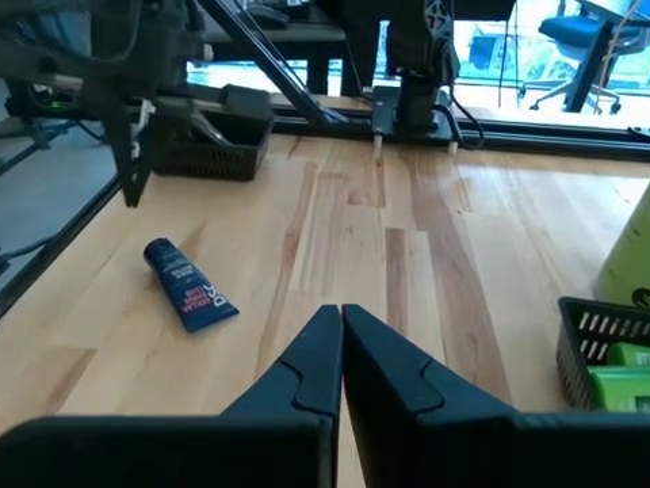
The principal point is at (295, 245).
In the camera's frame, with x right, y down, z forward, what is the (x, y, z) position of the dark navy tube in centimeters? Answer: -8.1, 5.1, 35.8
